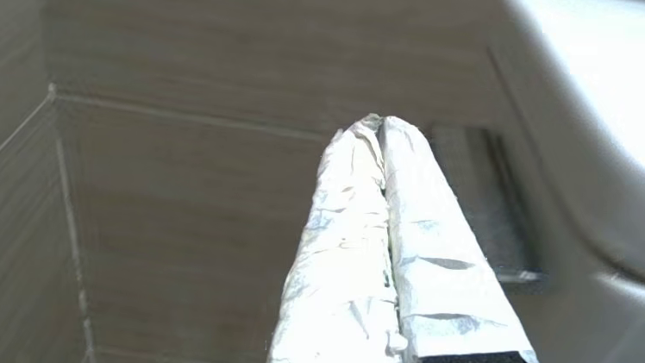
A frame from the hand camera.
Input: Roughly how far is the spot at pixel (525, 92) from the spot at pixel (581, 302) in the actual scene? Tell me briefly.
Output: Approximately 3 inches.
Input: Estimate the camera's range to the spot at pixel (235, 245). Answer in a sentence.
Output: The spot at pixel (235, 245) sits about 20 inches away.
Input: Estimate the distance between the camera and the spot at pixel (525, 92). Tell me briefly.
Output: Maybe 8 inches.
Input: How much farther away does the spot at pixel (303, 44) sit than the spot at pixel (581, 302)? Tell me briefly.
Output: 9 inches.
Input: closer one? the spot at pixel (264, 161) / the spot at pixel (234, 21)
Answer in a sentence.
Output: The spot at pixel (234, 21) is nearer.
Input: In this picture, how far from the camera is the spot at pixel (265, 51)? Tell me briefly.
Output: About 16 inches from the camera.
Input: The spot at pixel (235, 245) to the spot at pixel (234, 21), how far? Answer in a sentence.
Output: I'd say 8 inches.
